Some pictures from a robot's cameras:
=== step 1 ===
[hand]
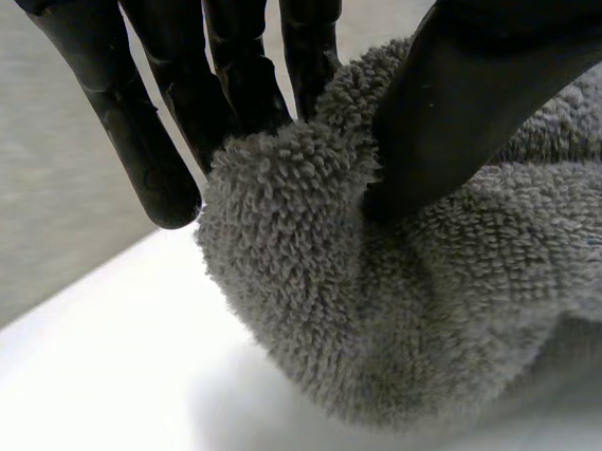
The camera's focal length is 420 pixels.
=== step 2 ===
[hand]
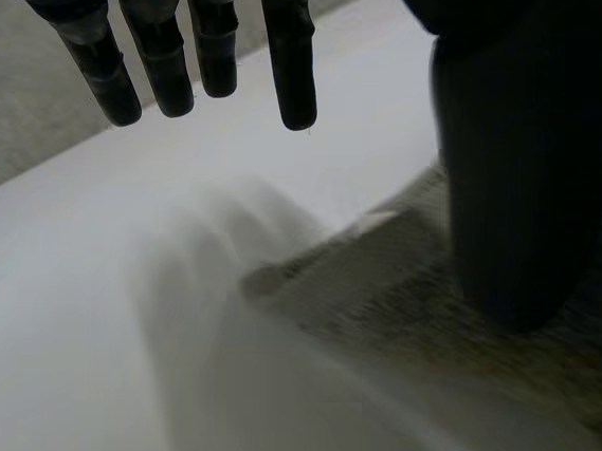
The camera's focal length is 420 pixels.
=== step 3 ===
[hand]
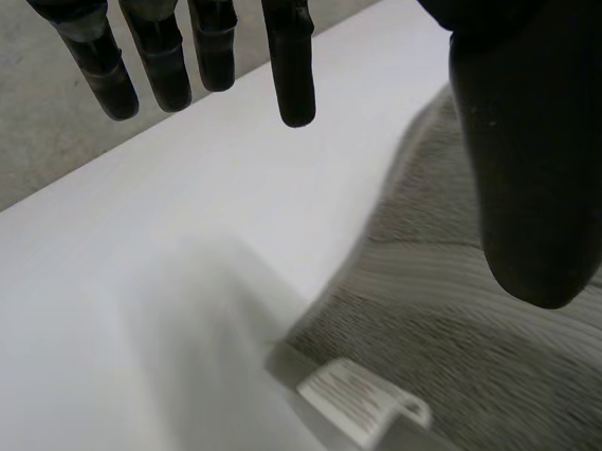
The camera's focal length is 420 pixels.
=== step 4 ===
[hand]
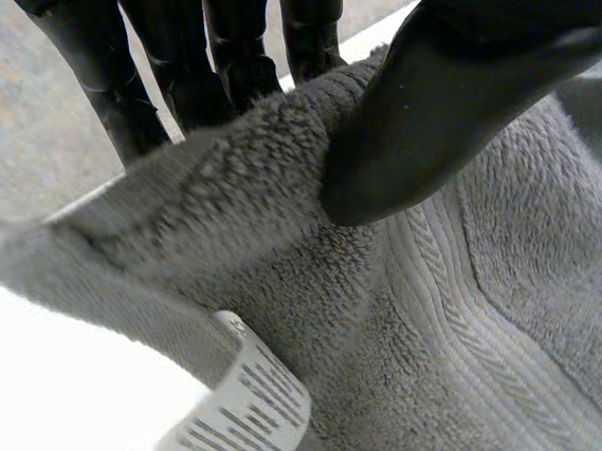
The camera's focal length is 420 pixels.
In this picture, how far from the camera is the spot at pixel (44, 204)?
Approximately 611 mm.
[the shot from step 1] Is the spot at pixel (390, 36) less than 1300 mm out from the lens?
Yes.
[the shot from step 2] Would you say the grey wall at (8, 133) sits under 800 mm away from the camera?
Yes.
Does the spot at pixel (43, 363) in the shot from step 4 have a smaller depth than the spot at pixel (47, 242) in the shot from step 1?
Yes.
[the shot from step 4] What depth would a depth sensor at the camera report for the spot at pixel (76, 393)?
Approximately 310 mm.
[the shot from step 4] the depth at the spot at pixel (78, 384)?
Approximately 315 mm.
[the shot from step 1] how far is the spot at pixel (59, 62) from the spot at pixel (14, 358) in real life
Approximately 352 mm.
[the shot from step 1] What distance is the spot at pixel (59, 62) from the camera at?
Approximately 508 mm.
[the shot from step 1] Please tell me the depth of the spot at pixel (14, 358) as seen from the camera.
Approximately 414 mm.
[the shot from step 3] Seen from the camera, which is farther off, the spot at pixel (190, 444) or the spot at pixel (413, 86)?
The spot at pixel (413, 86).
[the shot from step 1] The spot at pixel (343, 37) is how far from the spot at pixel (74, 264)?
Approximately 572 mm.
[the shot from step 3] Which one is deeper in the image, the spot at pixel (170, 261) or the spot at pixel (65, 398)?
The spot at pixel (170, 261).
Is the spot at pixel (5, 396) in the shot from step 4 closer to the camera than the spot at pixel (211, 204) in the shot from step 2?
No.
